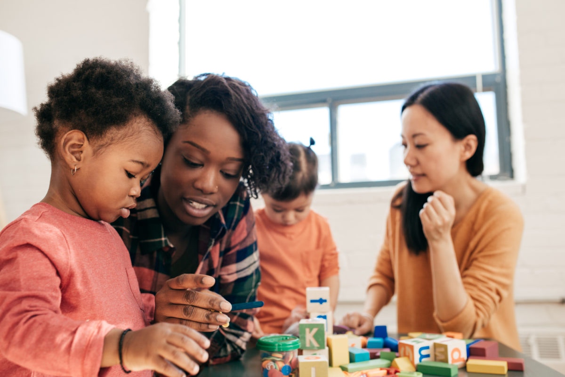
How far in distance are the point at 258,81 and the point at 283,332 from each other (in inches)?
59.5

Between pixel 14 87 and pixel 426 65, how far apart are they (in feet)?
6.02

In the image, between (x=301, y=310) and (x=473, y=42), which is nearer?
(x=301, y=310)

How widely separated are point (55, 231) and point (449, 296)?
89 cm

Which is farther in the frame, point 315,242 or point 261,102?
point 315,242

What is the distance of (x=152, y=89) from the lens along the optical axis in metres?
0.73

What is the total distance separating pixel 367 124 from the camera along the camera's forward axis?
7.24 feet

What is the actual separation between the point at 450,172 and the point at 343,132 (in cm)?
97

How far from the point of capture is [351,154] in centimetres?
221

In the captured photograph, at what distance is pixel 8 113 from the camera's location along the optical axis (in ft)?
6.42

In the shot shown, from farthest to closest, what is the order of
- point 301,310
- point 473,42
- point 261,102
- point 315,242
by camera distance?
1. point 473,42
2. point 315,242
3. point 301,310
4. point 261,102

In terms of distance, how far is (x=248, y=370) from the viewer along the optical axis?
812 millimetres

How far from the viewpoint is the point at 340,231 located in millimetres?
1979

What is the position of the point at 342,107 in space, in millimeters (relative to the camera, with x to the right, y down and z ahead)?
(297, -404, 2244)

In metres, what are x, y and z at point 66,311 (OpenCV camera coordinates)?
(-0.27, 0.15, 0.57)

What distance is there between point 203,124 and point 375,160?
1.38 meters

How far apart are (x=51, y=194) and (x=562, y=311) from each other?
73.5 inches

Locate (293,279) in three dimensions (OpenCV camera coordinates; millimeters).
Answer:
(34, 295, 1468)

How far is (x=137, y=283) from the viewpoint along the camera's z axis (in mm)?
759

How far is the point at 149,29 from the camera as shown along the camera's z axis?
7.33ft

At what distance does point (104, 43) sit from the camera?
2258 mm

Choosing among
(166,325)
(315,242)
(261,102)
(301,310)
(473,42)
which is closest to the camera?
(166,325)

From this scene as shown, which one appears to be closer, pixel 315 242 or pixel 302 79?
pixel 315 242
